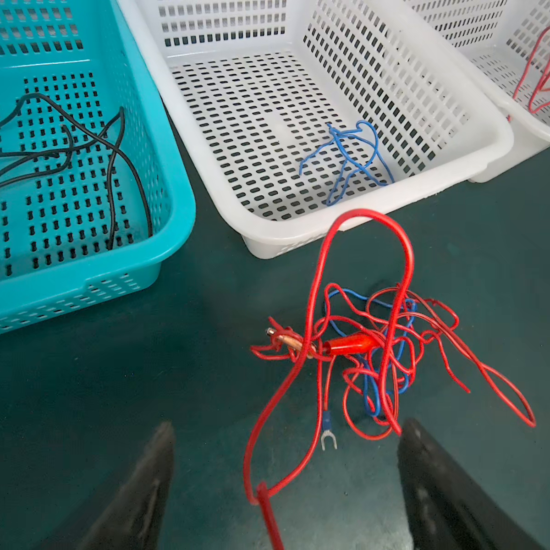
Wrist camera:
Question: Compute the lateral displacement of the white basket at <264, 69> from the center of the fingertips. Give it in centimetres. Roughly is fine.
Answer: Left by 2 cm

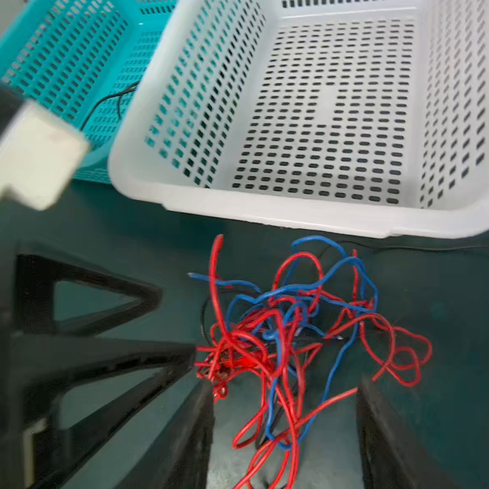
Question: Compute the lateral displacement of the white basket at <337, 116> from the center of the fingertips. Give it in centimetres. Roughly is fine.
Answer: Right by 6 cm

